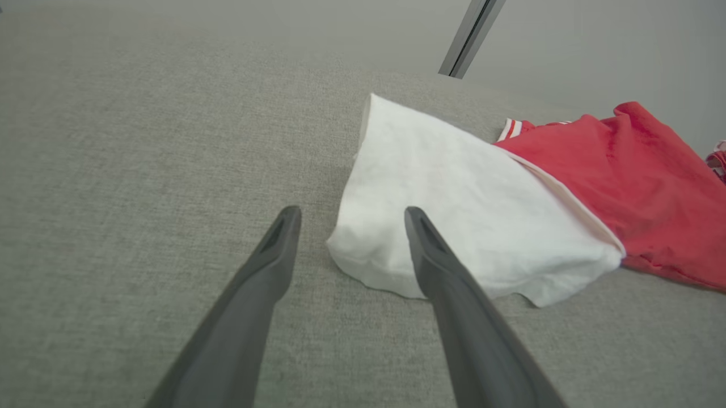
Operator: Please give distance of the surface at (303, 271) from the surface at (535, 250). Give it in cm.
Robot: 10.8 cm
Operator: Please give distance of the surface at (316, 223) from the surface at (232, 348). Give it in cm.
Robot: 8.6 cm
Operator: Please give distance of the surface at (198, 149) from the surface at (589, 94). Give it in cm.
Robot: 88.8 cm
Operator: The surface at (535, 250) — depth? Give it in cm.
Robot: 12.9 cm
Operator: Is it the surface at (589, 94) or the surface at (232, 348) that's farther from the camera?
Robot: the surface at (589, 94)
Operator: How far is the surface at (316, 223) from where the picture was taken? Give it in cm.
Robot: 14.3 cm
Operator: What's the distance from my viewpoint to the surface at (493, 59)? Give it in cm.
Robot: 64.1 cm
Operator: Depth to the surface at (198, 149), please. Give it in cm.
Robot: 15.8 cm
